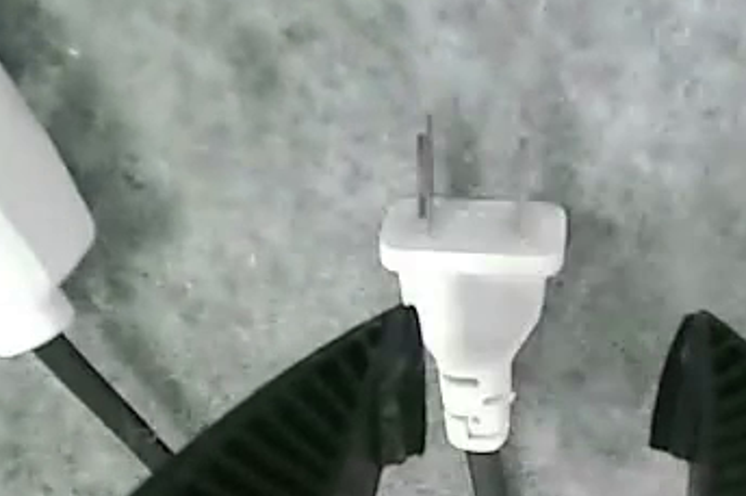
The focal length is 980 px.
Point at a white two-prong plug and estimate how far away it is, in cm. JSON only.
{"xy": [473, 260], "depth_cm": 13.7}
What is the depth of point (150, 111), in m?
0.137
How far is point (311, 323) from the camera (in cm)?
15.3
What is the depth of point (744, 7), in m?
0.130
